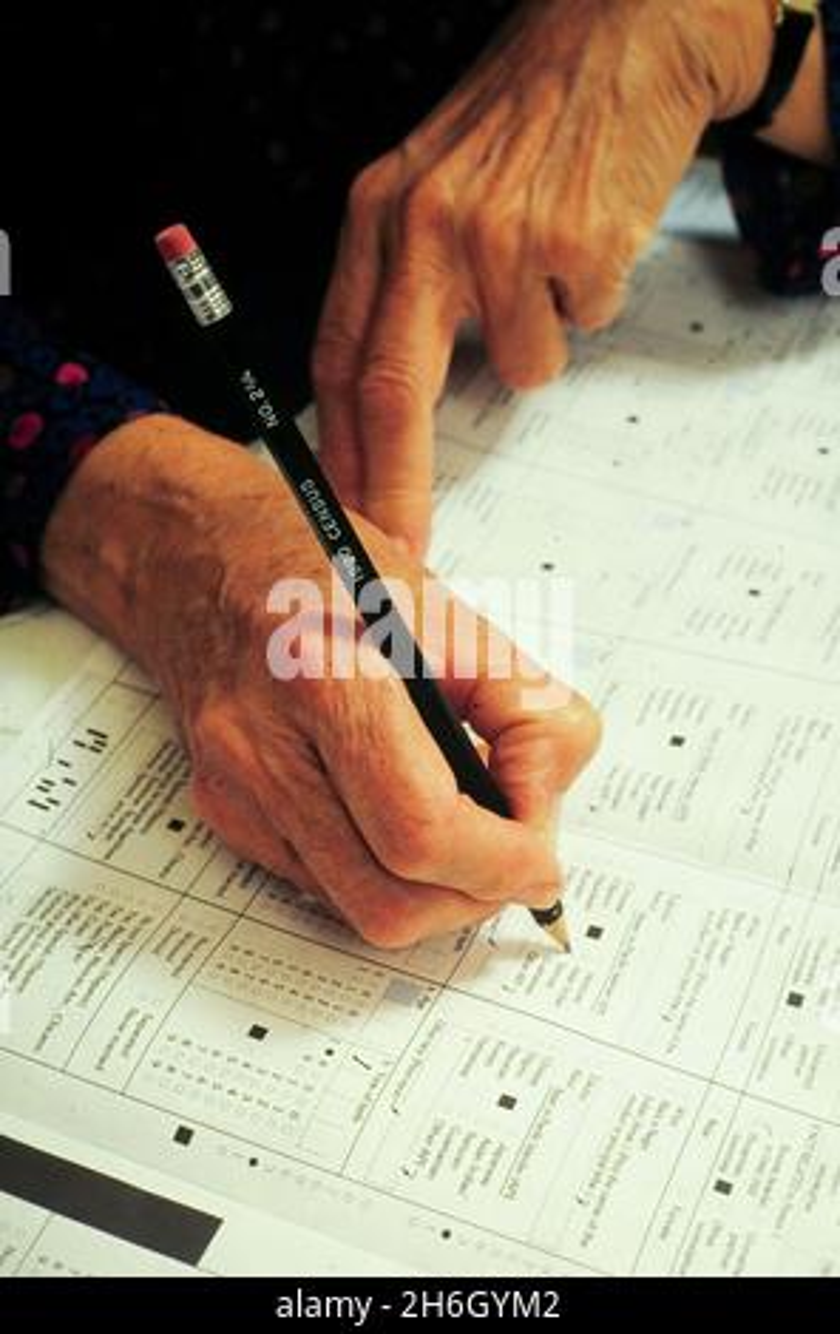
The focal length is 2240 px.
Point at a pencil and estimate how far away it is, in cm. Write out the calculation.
Location: (333, 532)
Endpoints: (163, 231), (566, 946)
Span in the image = √((566 - 163)² + (946 - 231)²) = 821 px
Physical span ≈ 17.3 cm
Depth = focal length · physical span / span in the image = 2240 · 17.3 / 821 = 47.2 cm
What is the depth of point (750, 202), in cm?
66.1
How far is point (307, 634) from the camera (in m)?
0.492
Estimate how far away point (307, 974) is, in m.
0.481
